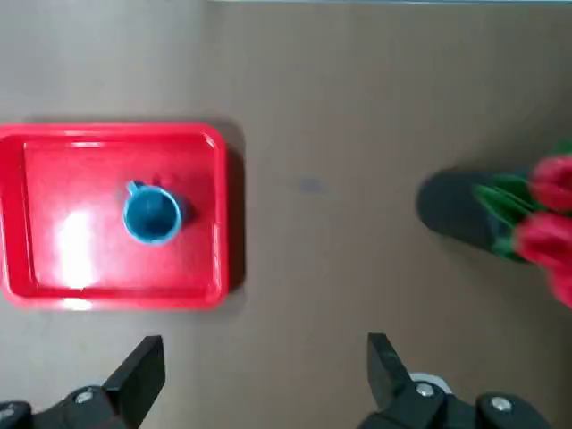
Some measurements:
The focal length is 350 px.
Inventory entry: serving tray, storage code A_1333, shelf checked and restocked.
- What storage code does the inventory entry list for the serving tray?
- The storage code listed is A_1333.
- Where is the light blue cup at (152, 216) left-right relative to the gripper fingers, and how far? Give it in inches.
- Left by 7.5 inches.
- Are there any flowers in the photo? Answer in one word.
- Yes
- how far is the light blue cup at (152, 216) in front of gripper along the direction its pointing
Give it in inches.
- 14.0 inches.
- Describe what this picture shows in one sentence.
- A small blue mug sits in a red tray on a grayish surface, with a dark vase of red flowers on the right and black gripper parts along the bottom edge.
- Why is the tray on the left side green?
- The tray on the left is not green; it is red.
